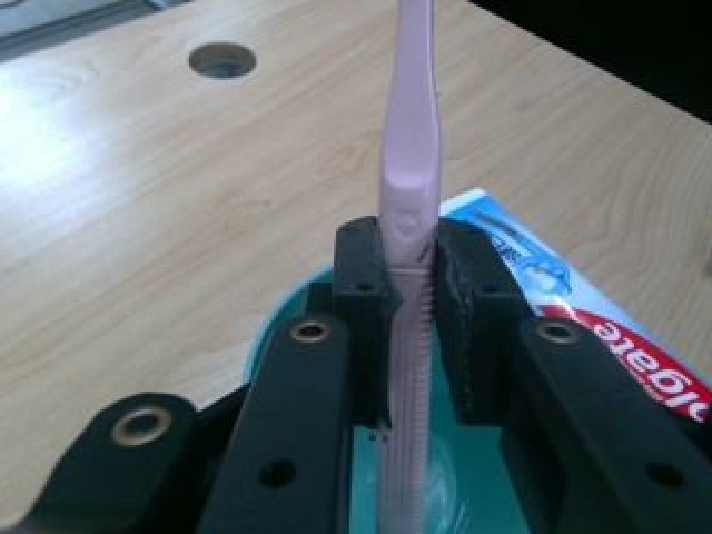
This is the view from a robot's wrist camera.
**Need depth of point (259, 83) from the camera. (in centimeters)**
The range from the camera to point (259, 83) is 35.1 cm.

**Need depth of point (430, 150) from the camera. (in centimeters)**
The range from the camera to point (430, 150) is 8.7 cm.

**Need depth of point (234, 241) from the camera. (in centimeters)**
The range from the camera to point (234, 241) is 26.5 cm.

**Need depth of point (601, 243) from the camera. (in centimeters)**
The range from the camera to point (601, 243) is 29.1 cm.

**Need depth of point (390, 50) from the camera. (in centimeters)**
The range from the camera to point (390, 50) is 39.5 cm.

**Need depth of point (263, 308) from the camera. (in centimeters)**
The range from the camera to point (263, 308) is 24.2 cm.

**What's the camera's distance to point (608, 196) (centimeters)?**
In camera coordinates, point (608, 196) has a depth of 31.7 cm.

